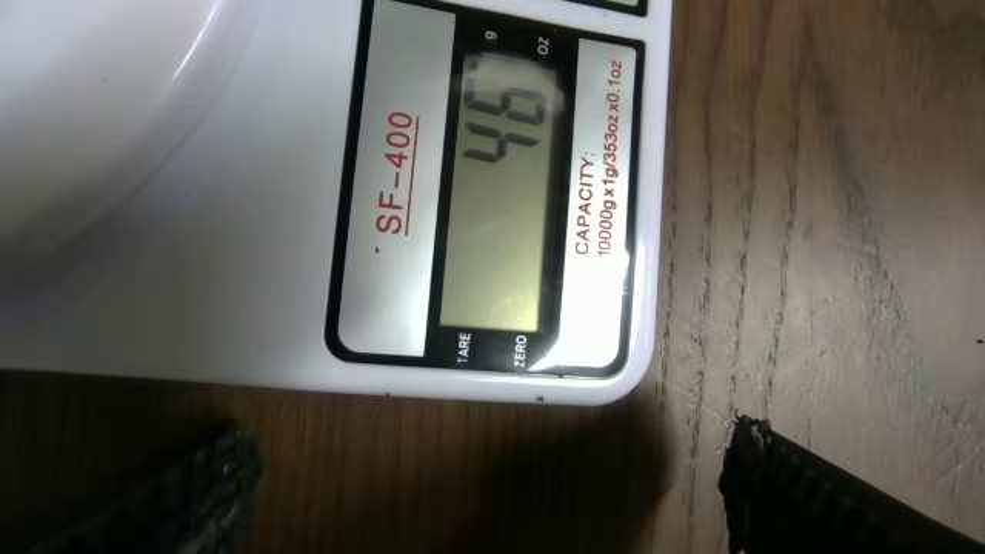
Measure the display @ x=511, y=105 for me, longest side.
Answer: 5.3 cm
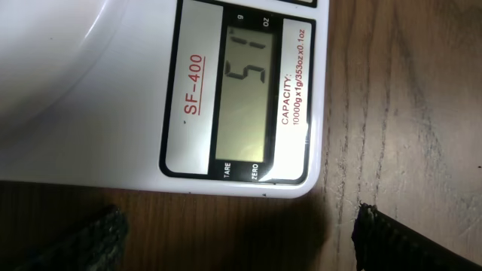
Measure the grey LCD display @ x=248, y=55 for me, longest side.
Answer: 5.2 cm
